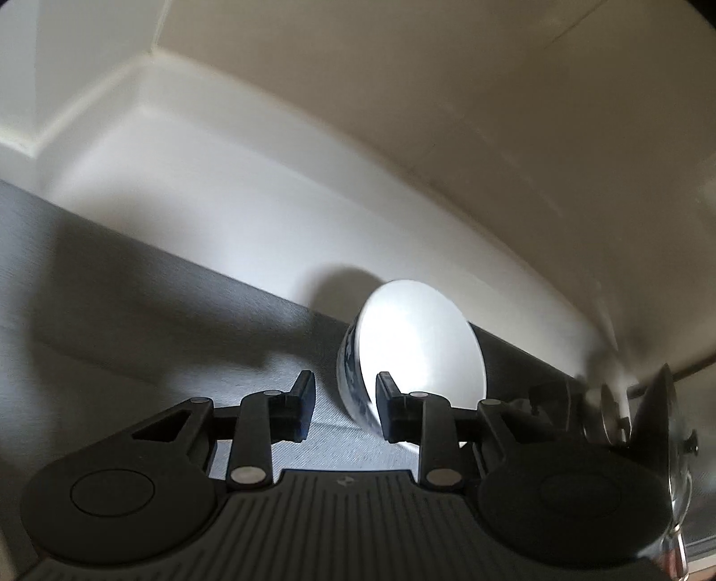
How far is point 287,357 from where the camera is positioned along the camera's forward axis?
0.215 meters

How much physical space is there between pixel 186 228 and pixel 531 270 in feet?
1.322

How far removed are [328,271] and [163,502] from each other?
233 mm

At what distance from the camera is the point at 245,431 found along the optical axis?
0.252ft

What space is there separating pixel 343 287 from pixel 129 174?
0.651ft

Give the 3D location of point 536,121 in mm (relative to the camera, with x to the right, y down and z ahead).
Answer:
(170, -159, 232)

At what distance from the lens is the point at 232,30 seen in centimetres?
18.9

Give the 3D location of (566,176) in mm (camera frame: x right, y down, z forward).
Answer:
(227, -126, 273)

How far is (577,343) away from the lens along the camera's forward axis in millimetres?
507

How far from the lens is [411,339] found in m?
0.208

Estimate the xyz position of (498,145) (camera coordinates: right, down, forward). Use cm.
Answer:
(14.1, -14.2, 26.3)

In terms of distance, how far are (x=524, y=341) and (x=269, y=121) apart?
1.334 ft

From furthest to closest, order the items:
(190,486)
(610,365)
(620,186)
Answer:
1. (610,365)
2. (620,186)
3. (190,486)

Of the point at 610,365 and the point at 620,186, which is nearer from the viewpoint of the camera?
the point at 620,186

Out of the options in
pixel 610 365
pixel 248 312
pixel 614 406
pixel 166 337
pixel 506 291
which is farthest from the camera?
pixel 610 365

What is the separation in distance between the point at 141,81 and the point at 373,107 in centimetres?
21.1

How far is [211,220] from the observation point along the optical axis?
0.751ft

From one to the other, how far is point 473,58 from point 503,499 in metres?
0.280

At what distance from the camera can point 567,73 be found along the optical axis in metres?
0.184

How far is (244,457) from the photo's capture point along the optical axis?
66 millimetres

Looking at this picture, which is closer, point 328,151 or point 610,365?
point 328,151

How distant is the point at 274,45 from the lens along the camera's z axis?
20.4cm

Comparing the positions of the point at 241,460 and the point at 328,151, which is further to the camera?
the point at 328,151
